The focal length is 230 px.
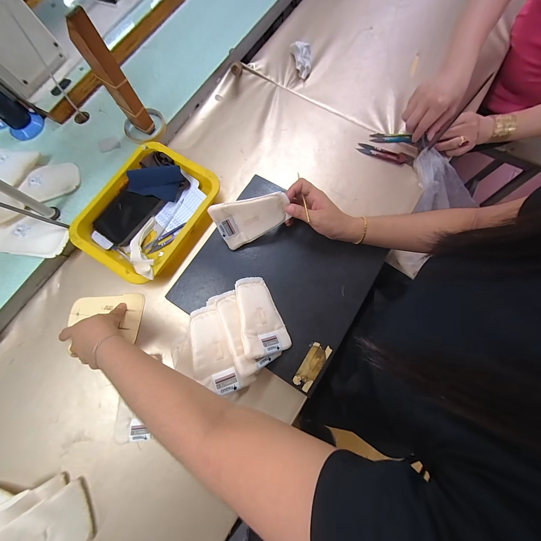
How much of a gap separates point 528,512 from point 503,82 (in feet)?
3.006

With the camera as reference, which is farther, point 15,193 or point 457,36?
point 457,36

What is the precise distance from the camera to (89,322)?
1.110 feet

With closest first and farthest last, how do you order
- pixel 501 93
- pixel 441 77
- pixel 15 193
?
pixel 15 193, pixel 441 77, pixel 501 93

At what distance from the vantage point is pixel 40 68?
468mm

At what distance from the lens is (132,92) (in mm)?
415

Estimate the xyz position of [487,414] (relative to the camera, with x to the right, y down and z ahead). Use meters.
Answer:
(0.138, 0.091, 0.148)

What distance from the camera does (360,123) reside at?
0.526m

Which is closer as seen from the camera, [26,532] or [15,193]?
[26,532]

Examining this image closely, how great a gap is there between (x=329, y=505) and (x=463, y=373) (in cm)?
13.2

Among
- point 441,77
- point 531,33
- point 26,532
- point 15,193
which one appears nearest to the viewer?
point 26,532

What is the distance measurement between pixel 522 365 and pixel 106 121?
73.0cm

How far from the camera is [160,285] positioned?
0.448 meters

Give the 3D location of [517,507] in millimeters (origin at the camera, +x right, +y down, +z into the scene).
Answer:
(118, 114, 111)

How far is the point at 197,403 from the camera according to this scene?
0.240 metres

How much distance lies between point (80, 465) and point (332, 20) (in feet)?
3.565

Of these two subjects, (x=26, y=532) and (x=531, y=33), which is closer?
(x=26, y=532)

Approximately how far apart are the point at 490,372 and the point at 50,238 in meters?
0.628

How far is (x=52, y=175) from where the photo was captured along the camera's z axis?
0.458m

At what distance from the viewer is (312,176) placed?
498mm

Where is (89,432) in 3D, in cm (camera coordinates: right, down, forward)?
(-30.2, 27.1, 38.7)

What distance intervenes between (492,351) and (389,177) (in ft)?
1.385

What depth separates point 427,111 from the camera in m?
0.429
